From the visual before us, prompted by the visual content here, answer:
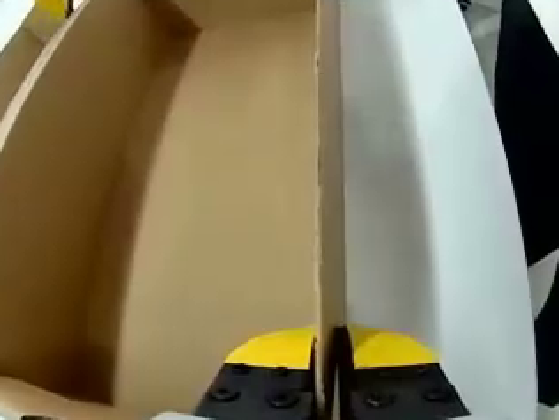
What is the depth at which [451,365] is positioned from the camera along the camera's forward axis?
0.460 ft

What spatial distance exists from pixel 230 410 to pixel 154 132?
8.14 inches

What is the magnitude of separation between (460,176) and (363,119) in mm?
65

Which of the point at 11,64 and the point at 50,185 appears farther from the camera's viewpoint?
the point at 11,64

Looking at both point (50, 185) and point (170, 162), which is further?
point (170, 162)

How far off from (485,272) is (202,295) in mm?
136

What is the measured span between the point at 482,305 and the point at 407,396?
0.099 metres

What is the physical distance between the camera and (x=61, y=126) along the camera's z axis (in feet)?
0.600

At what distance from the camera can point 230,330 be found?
0.171 m

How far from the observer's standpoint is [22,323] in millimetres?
150

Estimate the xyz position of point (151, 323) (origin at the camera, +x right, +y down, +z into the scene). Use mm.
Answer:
(-68, 60, 183)

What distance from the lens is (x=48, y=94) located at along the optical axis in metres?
0.172

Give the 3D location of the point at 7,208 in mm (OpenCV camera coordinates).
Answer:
(-134, 4, 148)

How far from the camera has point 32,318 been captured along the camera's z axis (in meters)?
0.157

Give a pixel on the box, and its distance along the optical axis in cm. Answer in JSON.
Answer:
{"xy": [181, 158], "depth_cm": 22.3}

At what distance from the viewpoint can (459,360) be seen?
14.0 centimetres

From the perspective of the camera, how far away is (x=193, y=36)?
0.280 metres
